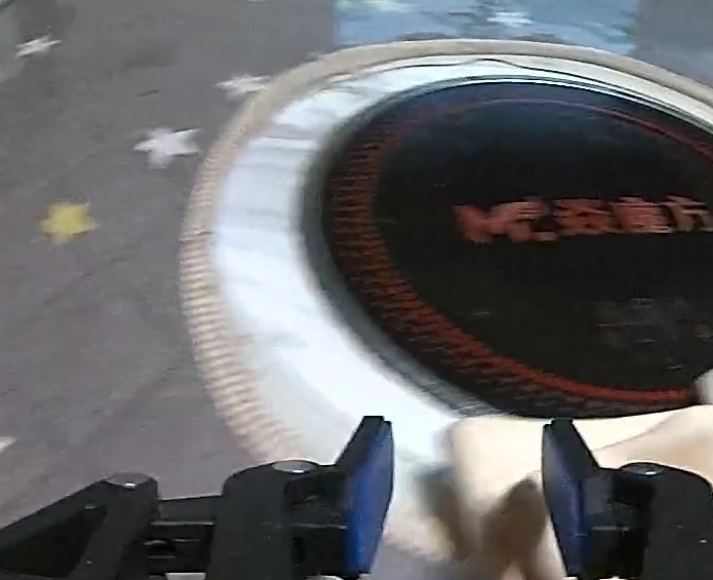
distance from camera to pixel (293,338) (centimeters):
24.7
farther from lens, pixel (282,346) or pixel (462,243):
pixel (462,243)
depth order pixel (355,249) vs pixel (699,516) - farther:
pixel (355,249)
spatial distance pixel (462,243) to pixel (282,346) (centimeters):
8.4
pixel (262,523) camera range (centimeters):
8.9
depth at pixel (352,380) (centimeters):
23.5
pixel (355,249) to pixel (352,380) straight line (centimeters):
6.1
